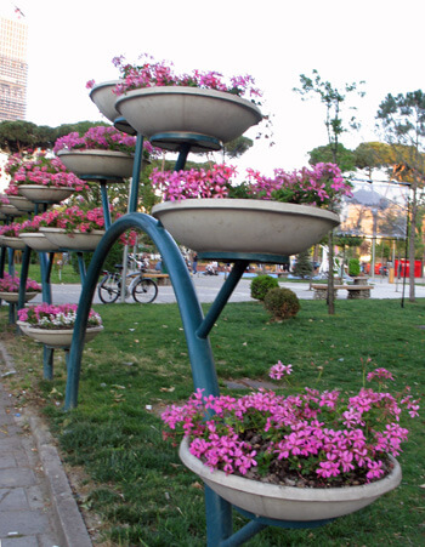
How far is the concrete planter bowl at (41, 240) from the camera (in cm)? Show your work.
Edge pixels: (19, 233), (58, 250)
Physical size ≈ 40.9 cm
Apparent size = √((58 − 19)² + (250 − 233)²) = 43 px
Focal length ≈ 570 px
Distance = focal length × physical size / apparent size = 570 × 40.9 / 43 = 542.2 cm
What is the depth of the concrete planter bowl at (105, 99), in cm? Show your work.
Edge pixels: (111, 81), (111, 122)
Physical size ≈ 25.9 cm
Apparent size = 122 − 81 = 41 px
Distance = focal length × physical size / apparent size = 570 × 25.9 / 41 = 360.1 cm
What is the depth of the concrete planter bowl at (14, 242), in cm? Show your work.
Edge pixels: (1, 242), (25, 244)
Physical size ≈ 35.3 cm
Apparent size = √((25 − 1)² + (244 − 242)²) = 24 px
Distance = focal length × physical size / apparent size = 570 × 35.3 / 24 = 838.4 cm
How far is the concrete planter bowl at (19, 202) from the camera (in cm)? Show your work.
Edge pixels: (10, 195), (32, 212)
Physical size ≈ 35.3 cm
Apparent size = √((32 − 10)² + (212 − 195)²) = 28 px
Distance = focal length × physical size / apparent size = 570 × 35.3 / 28 = 718.6 cm
